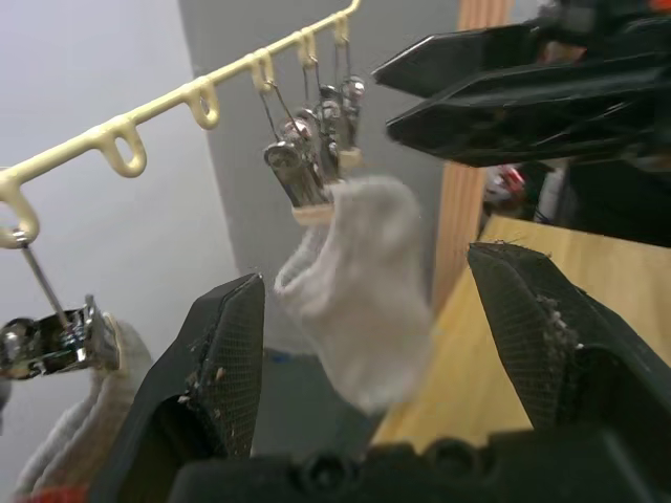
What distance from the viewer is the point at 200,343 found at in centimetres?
7.2

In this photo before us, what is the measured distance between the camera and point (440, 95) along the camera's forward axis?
0.12 m

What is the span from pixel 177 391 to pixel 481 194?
0.42 m

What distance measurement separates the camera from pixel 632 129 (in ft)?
0.36

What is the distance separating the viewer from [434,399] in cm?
31.9

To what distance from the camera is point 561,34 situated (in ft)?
0.52

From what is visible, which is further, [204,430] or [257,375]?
[257,375]

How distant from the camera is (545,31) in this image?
6.37 inches

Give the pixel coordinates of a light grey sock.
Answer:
(358, 293)

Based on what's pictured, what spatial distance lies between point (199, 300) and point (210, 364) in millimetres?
22

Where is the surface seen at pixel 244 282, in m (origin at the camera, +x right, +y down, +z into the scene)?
(-0.024, 0.008, 0.099)

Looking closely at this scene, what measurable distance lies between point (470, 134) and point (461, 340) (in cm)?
28.5

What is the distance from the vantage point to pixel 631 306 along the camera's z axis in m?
0.44

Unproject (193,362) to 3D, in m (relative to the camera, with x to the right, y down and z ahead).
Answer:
(-0.025, 0.019, 0.068)

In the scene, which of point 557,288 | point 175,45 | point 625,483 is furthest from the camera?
point 175,45

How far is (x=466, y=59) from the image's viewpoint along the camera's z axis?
0.17 meters

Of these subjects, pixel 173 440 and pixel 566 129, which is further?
pixel 566 129
